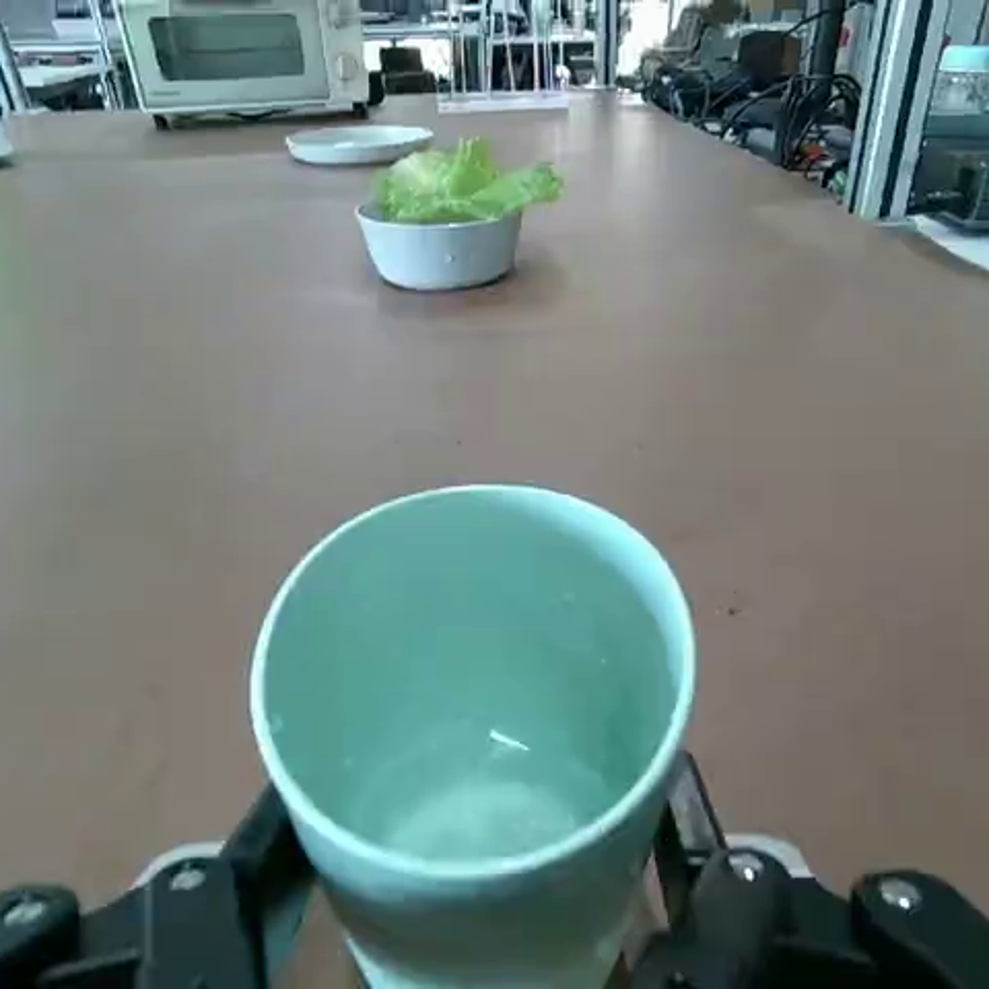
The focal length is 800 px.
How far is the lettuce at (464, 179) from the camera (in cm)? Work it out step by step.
Actual size: about 13.0 cm
Endpoints: (376, 190), (550, 170)
Size in pixels = sqrt((550 - 376)^2 + (190 - 170)^2) = 175 px
Distance = focal length * actual size / size in pixels = 800 * 13.0 / 175 = 59.4 cm
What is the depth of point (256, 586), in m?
0.279
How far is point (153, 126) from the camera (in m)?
1.306
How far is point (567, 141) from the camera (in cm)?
108.0
